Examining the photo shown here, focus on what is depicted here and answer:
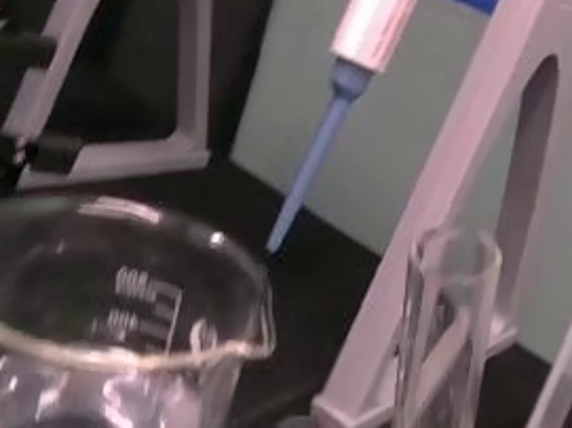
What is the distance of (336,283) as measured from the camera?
0.56 meters

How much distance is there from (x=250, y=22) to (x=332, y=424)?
28.77 inches

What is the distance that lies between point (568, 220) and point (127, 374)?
67.4 centimetres

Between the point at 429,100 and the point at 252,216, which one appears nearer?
the point at 252,216

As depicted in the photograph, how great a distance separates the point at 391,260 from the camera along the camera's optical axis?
1.273 feet

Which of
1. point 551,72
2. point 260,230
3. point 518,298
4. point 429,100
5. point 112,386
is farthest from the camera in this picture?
point 429,100

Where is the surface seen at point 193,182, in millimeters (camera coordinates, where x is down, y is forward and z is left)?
(-24, 645, 67)

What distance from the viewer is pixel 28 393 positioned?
22.8 centimetres

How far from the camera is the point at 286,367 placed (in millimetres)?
459

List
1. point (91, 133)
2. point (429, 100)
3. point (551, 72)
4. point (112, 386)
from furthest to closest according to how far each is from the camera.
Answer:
point (429, 100) → point (91, 133) → point (551, 72) → point (112, 386)

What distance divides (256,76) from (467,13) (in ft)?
1.11

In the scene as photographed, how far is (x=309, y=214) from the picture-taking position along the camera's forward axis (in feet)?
2.10

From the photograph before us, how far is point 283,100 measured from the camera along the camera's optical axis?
1.07 metres

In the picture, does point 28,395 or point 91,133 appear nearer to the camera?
point 28,395

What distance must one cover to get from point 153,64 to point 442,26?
345 millimetres

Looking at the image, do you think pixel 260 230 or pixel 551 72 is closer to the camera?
pixel 551 72

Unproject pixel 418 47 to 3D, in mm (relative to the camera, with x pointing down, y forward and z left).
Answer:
(-185, 906, -147)

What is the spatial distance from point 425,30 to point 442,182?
562 millimetres

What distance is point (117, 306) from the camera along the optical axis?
31.5 centimetres

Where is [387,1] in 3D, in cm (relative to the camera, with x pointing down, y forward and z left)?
(-9.7, 37.1, -4.6)

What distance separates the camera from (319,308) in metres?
0.52

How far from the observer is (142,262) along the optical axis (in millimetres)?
307
